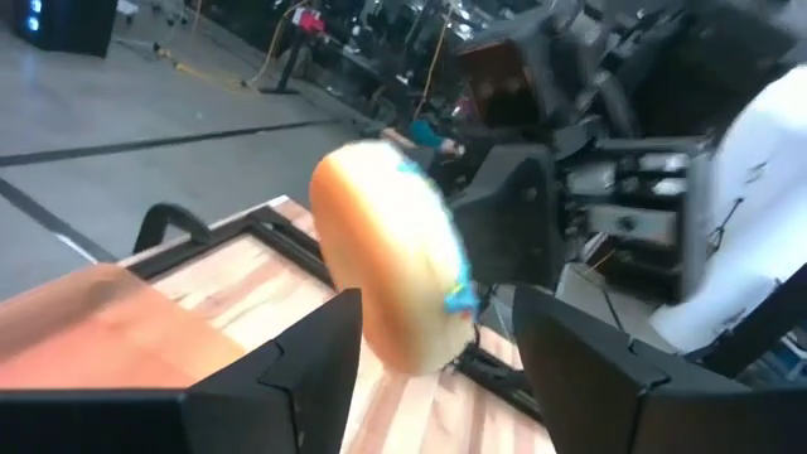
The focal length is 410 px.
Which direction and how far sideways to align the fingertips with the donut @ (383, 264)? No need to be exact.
From here, 17 mm to the left.

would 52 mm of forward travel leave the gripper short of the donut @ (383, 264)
no

